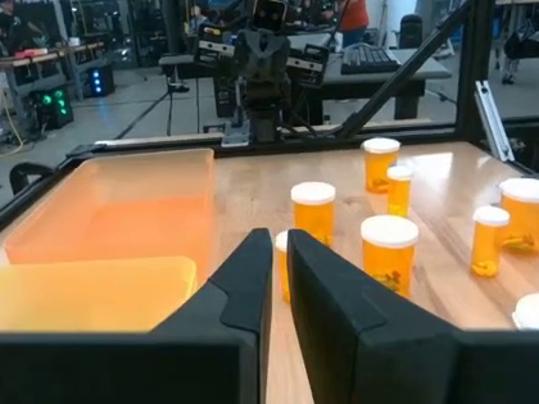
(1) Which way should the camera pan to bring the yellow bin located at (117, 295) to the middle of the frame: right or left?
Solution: Left
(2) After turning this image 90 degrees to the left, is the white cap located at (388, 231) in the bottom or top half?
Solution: Top
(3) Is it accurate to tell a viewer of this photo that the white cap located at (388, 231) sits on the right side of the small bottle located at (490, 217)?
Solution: No
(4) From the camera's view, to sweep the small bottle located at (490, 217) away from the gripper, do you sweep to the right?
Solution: Yes
